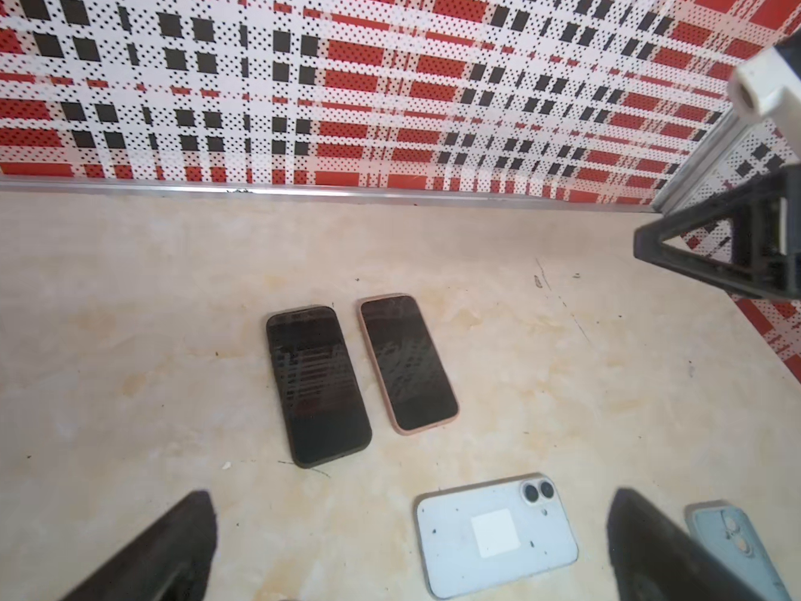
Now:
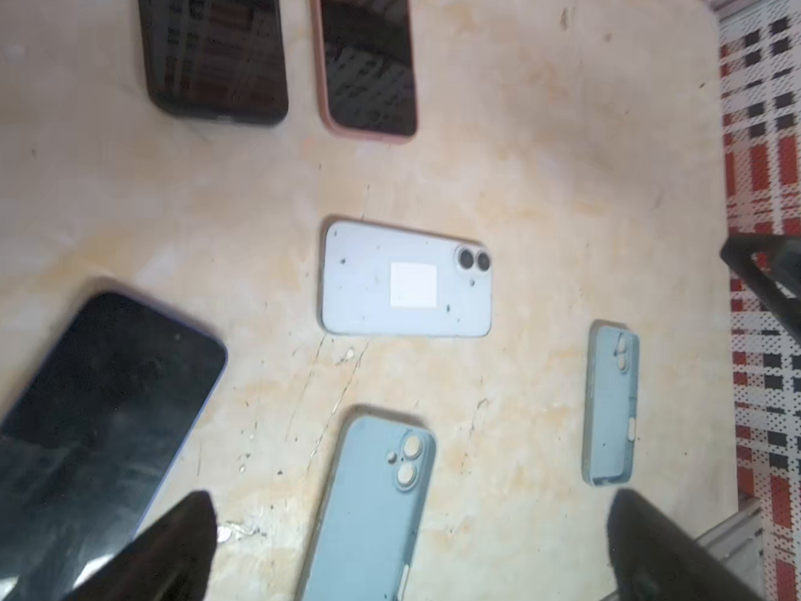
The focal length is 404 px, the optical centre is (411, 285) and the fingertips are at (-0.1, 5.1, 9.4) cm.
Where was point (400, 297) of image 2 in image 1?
[487, 547]
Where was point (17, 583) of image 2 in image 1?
out of view
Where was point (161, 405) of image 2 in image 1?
out of view
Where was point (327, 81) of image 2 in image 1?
[391, 403]
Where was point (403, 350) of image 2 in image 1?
[506, 598]
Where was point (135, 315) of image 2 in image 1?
out of view
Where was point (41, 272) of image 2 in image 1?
out of view
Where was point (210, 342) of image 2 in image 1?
out of view
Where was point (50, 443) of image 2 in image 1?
out of view
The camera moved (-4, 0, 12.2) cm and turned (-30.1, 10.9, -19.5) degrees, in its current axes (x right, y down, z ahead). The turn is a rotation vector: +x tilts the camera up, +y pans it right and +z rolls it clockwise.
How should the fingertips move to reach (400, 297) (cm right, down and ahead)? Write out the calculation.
Match in image 1: (487, 547)
Lens distortion: small, but non-square pixels can throw off triangulation
Depth by eye ≈ 29.0 cm
Right of the camera = (x - centre x) · depth / focal length = (400 - 411) · 29.0 / 404 = -0.8 cm
Down from the camera = (y - centre y) · depth / focal length = (297 - 285) · 29.0 / 404 = 0.9 cm
Offset = (right, down, depth) - fingertips = (-0.8, 0.9, 29.0) - (-0.1, 5.1, 9.4) = (-0.7, -4.2, 19.6) cm
Between the fingers? no
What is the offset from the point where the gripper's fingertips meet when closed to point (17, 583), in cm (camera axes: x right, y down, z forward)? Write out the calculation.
Match in image 1: out of view, so can't triangulate
Depth by eye ≈ 17.7 cm
Right of the camera ≈ -17.3 cm
Down from the camera ≈ 12.2 cm
Offset = (right, down, depth) - fingertips = (-17.3, 12.2, 17.7) - (-0.1, 5.1, 9.4) = (-17.2, 7.1, 8.3) cm
Between the fingers? no
